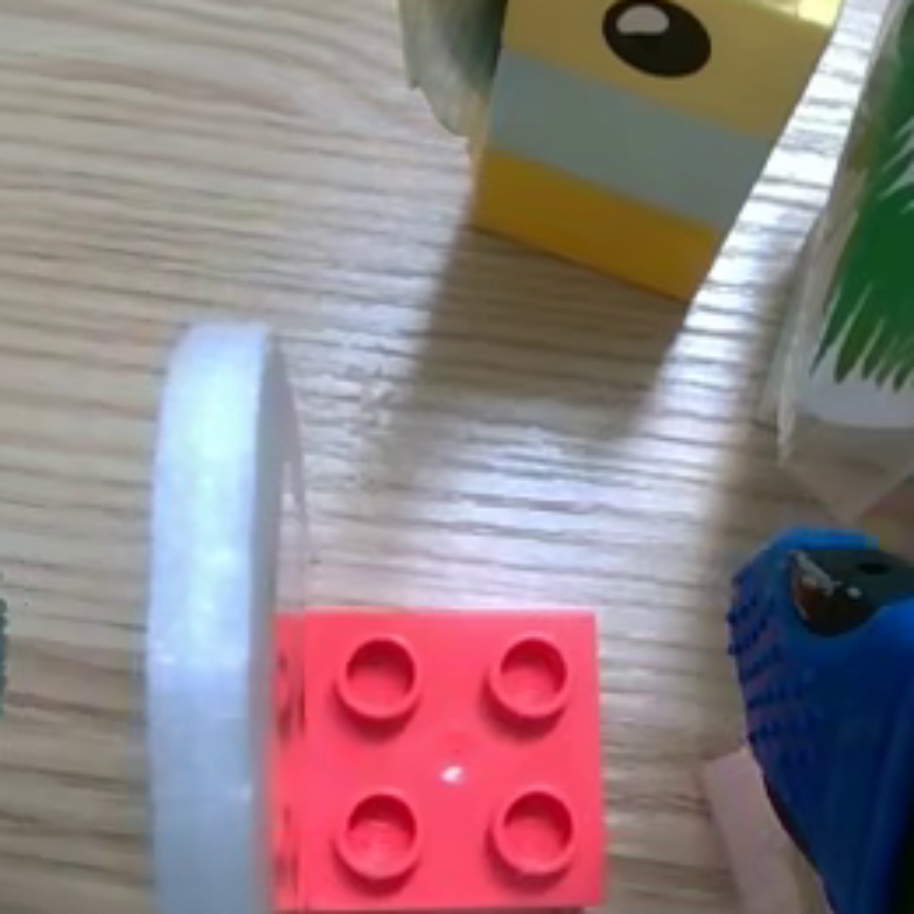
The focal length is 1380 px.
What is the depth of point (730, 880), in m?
0.168
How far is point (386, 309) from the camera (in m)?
0.184
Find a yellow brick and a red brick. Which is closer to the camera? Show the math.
Yellow brick: pixel (702, 26), depth ≈ 13.4 cm
Red brick: pixel (442, 765), depth ≈ 15.5 cm
Compare the depths: 13.4 < 15.5
Answer: yellow brick
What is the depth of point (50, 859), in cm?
16.0
